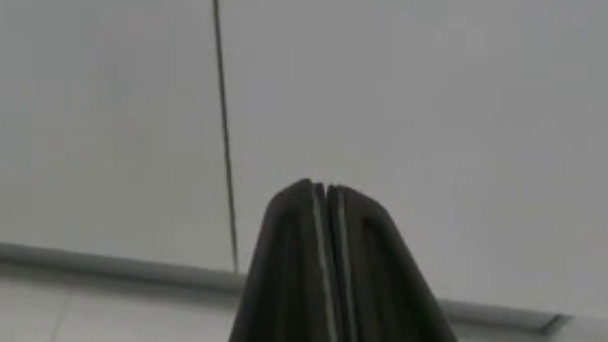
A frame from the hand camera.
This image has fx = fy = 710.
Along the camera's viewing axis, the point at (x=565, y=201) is 70 cm out.
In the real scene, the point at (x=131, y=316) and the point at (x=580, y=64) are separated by 56 cm, point to point.
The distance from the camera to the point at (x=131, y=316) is 84 cm.
